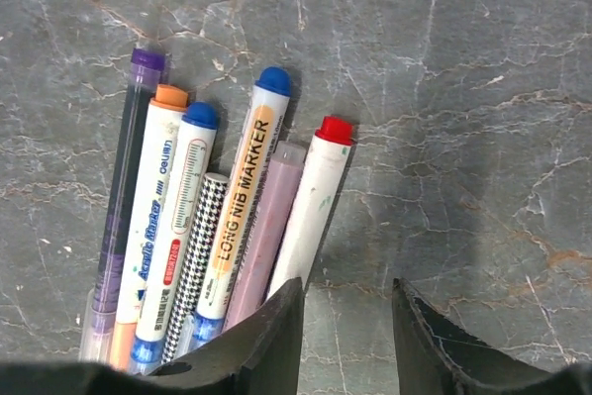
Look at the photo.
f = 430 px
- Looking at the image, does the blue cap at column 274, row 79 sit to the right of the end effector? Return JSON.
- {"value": false}
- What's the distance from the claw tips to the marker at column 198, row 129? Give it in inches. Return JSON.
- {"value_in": 2.9}
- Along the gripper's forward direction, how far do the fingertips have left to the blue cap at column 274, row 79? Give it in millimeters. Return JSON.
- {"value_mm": 46}
